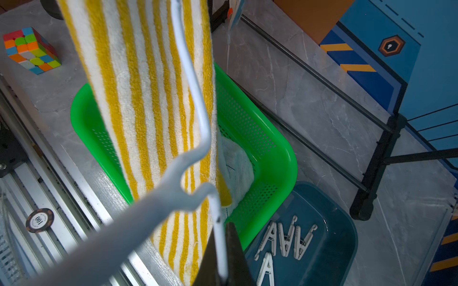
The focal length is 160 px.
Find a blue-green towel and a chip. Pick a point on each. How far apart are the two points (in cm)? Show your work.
Blue-green towel: pixel (238, 165), depth: about 35.3 cm
Chip: pixel (39, 220), depth: about 30.8 cm
Gap across the image: about 39.6 cm
Depth gap = 35.3 - 30.8 = 4.5 cm
Total distance = sqrt(gap across the image^2 + depth gap^2) = sqrt(39.6^2 + 4.5^2) = 39.9 cm
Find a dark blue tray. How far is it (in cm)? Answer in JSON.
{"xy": [335, 247], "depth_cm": 33.4}
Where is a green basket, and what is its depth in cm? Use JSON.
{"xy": [287, 153], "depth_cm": 30.0}
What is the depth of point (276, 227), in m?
0.35
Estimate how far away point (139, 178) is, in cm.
14.3
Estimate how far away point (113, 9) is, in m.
0.09
